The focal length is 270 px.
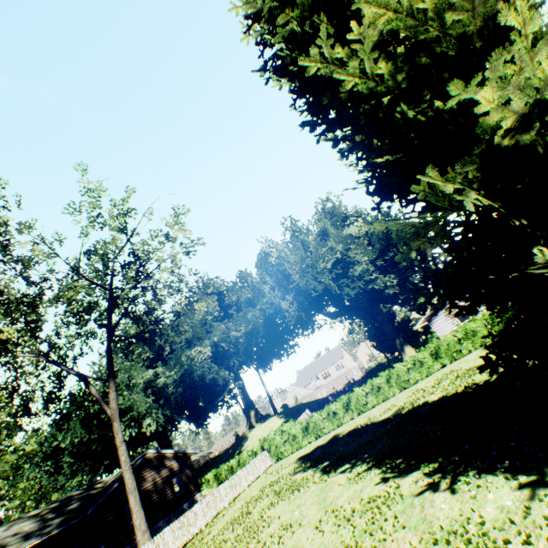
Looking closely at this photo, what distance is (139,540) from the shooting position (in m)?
15.4

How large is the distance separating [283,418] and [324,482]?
3802 centimetres

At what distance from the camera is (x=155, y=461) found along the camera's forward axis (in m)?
26.8

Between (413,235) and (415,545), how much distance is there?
6.30m

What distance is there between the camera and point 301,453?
22391mm

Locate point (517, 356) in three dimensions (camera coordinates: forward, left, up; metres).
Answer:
(6.23, -5.54, -1.88)

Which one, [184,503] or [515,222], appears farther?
[184,503]

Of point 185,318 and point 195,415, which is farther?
point 185,318

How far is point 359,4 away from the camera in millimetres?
7824

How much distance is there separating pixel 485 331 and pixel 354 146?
1945cm

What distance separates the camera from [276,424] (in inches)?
1796

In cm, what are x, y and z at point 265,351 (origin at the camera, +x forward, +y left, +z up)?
(5616, 167, -1588)

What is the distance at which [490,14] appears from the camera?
602 cm

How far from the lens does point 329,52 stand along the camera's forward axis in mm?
7992

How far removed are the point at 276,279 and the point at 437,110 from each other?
1264 inches

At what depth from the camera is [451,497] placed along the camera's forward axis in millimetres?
6000

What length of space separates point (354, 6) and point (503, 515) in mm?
12353

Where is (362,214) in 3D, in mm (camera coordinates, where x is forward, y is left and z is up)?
(44625, -14433, 9692)

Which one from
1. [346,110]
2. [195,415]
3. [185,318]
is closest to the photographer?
[346,110]

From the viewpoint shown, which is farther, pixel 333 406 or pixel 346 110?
pixel 333 406

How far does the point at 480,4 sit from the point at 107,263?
2072cm

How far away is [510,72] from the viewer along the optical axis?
4895 mm

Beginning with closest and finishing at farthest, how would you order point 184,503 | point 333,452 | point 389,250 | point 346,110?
point 346,110 < point 333,452 < point 184,503 < point 389,250
